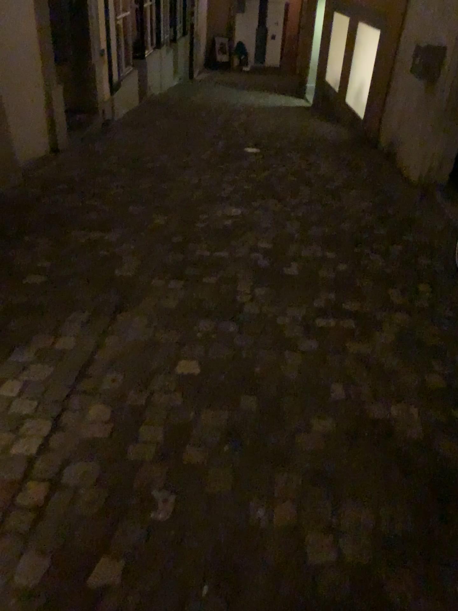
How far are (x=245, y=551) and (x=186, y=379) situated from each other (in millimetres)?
759

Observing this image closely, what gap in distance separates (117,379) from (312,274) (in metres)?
1.39

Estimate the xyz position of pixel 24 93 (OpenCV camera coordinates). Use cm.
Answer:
(-160, -162, 400)

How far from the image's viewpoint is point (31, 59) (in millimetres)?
4164

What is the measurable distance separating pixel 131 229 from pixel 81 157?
6.13 ft

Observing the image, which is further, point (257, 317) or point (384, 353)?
point (257, 317)

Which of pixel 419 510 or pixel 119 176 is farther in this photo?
pixel 119 176

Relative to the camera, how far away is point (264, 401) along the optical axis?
1873mm

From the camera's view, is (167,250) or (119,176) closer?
(167,250)

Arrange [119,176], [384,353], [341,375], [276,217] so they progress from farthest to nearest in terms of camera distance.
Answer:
[119,176] > [276,217] > [384,353] > [341,375]

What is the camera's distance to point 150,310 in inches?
95.9

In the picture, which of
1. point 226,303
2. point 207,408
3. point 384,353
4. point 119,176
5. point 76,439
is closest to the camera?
point 76,439

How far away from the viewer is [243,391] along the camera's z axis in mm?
1918

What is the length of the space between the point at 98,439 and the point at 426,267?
2.25 meters

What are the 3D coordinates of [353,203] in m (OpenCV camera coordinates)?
(1.03, -0.79, 4.21)

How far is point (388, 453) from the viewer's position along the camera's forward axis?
167 cm

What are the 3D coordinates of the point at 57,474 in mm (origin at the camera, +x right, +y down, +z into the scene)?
(-517, 533, 1542)

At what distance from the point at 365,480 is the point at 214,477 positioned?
0.46 m

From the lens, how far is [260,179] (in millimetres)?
4652

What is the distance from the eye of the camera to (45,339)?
2164 millimetres

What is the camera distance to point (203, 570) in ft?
4.19

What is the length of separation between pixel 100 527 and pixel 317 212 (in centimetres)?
304

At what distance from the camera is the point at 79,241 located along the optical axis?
3.09 meters
